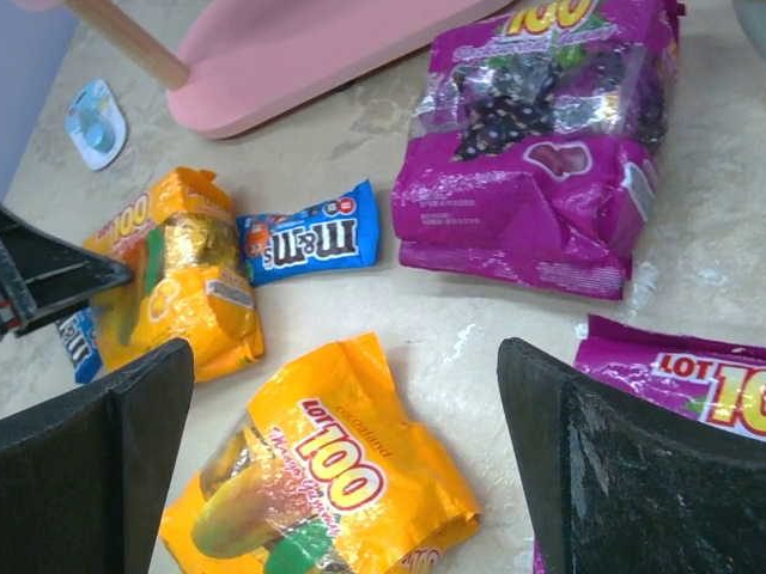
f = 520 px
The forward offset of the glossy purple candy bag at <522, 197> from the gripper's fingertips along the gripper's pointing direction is 12.4 cm.
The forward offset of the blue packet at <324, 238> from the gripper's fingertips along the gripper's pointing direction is 18.4 cm.
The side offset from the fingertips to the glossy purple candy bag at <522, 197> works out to 9.0 cm to the right.
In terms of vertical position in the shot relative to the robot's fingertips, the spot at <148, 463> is further down.
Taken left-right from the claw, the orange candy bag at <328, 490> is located 0.9 cm to the left.
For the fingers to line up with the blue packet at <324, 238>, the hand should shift 1.7 cm to the left.
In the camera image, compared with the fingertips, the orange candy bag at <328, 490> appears lower.
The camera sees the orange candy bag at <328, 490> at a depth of 25.5 cm.
